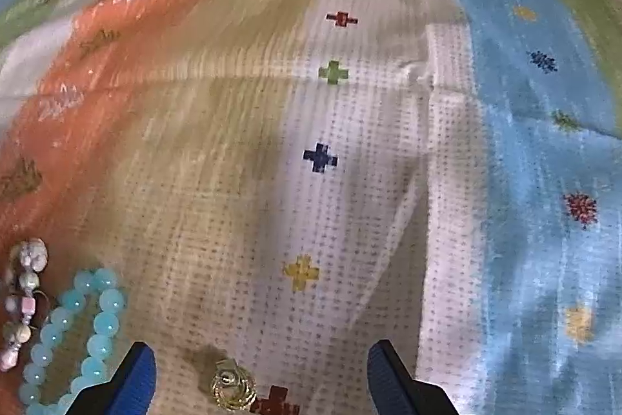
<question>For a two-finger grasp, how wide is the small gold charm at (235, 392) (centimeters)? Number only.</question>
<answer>1.8</answer>
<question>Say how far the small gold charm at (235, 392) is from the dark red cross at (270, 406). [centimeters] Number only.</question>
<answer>1.6</answer>
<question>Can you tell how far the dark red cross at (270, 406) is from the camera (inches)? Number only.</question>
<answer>5.9</answer>
